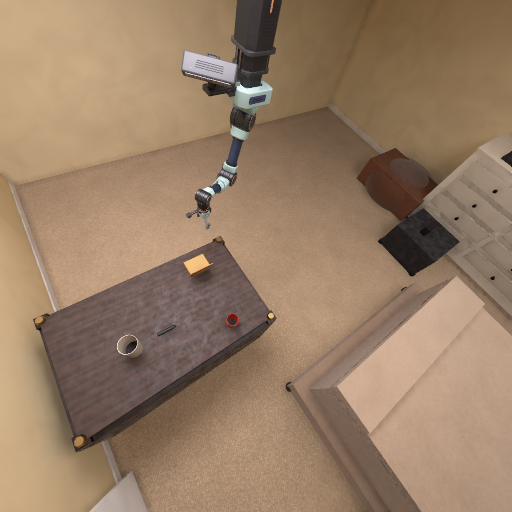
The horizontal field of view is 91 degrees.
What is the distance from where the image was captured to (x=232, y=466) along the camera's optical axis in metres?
1.83

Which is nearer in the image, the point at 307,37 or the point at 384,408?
the point at 384,408

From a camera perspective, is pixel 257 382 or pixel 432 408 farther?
pixel 257 382

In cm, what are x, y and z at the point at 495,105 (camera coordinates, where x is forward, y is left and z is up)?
(280.0, -267.3, 167.9)

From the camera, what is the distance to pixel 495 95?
276.8 cm

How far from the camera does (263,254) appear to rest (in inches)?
108.61

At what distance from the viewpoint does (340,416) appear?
5.589ft

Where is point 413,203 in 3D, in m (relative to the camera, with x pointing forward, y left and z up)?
(3.160, -1.983, 0.661)

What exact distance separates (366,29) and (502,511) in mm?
5086

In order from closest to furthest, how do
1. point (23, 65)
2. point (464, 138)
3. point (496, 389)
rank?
point (496, 389)
point (23, 65)
point (464, 138)

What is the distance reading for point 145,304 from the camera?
4.944 ft

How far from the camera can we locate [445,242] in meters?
2.85

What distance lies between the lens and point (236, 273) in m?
1.72

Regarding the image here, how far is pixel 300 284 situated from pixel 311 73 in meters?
3.19

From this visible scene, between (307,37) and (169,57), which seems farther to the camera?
(307,37)

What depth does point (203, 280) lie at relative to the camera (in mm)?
1647

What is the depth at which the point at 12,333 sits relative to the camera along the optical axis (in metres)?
1.35

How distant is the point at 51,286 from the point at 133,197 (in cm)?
118.5

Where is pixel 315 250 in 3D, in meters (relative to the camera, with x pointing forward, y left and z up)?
(2.913, -0.691, 0.064)

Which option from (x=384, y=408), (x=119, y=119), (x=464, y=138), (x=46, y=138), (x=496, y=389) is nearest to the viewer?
(x=384, y=408)

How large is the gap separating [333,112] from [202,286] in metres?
4.30

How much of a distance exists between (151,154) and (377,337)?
3234 mm

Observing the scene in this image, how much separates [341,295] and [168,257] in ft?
6.07
